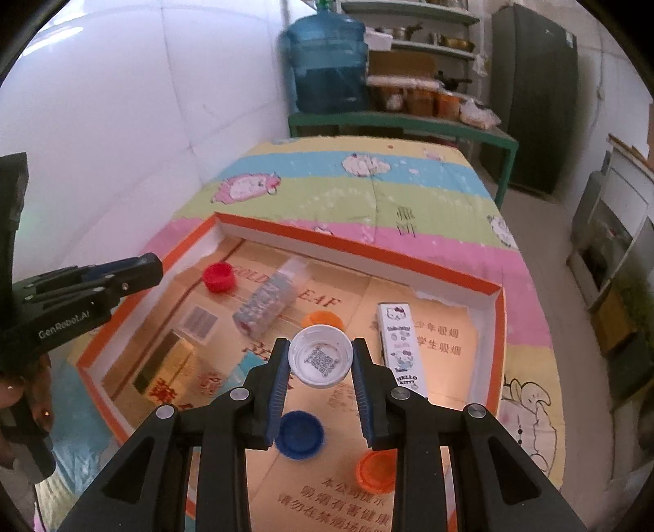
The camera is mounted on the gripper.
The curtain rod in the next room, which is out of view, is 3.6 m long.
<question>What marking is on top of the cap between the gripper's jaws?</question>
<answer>It has a black-and-white square code that looks like a QR code.</answer>
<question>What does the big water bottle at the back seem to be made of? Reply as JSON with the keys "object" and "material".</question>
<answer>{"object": "water bottle", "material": "plastic"}</answer>
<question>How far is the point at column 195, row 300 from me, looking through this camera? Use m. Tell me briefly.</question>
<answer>I'd estimate 0.209 meters.</answer>
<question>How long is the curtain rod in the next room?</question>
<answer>The curtain rod is 3.6 m long.</answer>
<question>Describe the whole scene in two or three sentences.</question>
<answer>A black gripper holds a round white cap above a shallow tray on a table with a colourful striped cover. The tray has several coloured caps, a clear container and small boxes in it, and another black gripper reaches in from the left. Behind the table are a green stand with a large blue water bottle, shelves of cookware and a tall dark cabinet or fridge.</answer>
